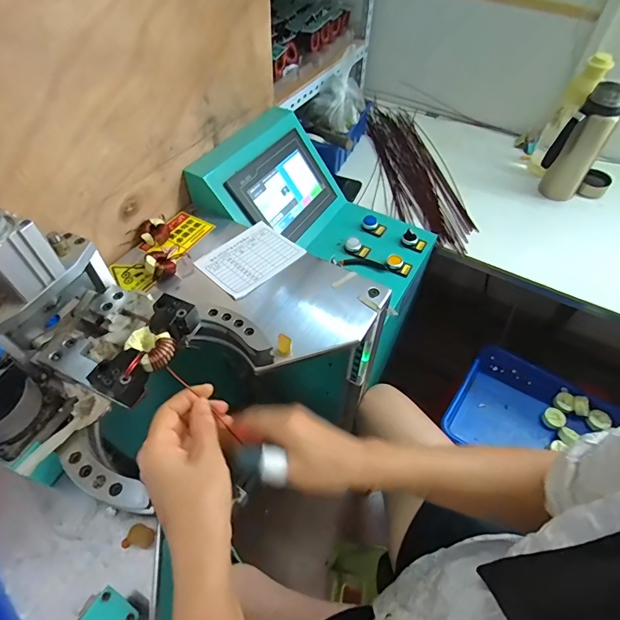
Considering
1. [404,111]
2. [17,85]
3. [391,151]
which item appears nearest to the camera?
[17,85]

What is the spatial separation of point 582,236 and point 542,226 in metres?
0.102

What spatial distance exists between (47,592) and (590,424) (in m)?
0.877

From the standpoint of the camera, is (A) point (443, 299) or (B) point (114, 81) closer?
(B) point (114, 81)

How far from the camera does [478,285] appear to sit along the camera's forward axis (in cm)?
134.5

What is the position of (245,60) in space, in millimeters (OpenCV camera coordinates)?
(-103, -401, 623)

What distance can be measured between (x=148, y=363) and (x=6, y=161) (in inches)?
11.19

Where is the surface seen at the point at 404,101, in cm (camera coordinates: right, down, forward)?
(29.1, -63.9, 119.2)

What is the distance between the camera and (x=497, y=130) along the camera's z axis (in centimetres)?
107.2

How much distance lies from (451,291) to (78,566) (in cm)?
132.5

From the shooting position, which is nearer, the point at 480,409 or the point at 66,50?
the point at 66,50

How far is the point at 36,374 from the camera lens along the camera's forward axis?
0.359 m

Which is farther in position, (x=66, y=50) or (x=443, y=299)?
(x=443, y=299)

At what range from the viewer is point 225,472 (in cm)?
29.9

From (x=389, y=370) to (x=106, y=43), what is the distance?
1.044 m

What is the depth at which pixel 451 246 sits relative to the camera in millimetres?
750

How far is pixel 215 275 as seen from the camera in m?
0.539

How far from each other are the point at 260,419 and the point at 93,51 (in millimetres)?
426

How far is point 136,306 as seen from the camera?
0.374 meters

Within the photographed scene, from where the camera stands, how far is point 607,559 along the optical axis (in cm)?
21.7

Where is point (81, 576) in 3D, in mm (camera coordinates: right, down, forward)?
(-194, 226, 329)

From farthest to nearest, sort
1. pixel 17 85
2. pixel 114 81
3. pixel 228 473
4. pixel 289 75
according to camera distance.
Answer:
pixel 289 75
pixel 114 81
pixel 17 85
pixel 228 473

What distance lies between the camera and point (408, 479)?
36.3 centimetres
